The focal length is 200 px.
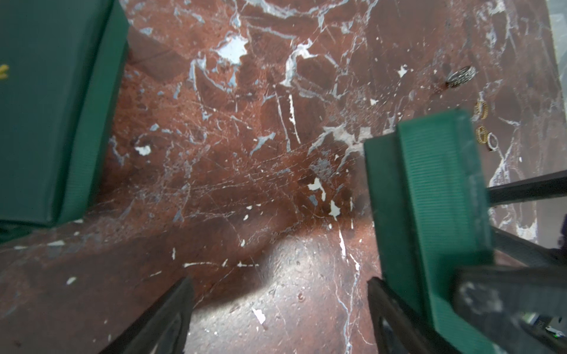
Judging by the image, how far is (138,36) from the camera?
0.107 metres

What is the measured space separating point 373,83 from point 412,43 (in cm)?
7.3

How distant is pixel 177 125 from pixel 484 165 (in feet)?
1.074

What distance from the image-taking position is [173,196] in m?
0.110

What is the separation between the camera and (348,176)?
157 mm

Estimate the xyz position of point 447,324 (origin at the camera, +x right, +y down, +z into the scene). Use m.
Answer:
(0.060, 0.051, 0.072)

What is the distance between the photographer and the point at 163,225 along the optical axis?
10.8cm

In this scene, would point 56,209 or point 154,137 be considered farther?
point 154,137

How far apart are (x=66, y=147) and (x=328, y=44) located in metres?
0.165

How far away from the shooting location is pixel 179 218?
11.1 centimetres

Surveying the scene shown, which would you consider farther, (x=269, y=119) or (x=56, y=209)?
(x=269, y=119)

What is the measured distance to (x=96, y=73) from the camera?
7.4cm

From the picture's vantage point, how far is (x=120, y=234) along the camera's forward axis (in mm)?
100

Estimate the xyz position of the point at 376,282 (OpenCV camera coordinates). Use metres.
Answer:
(0.042, 0.044, 0.088)

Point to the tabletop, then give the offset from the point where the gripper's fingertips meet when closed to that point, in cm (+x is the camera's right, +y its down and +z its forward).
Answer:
[245,153], offset (-2.4, -6.4, 3.1)

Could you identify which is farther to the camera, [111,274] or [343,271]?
[343,271]

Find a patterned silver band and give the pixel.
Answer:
[461, 76]

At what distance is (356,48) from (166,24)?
0.140 metres

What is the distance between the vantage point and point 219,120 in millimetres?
121
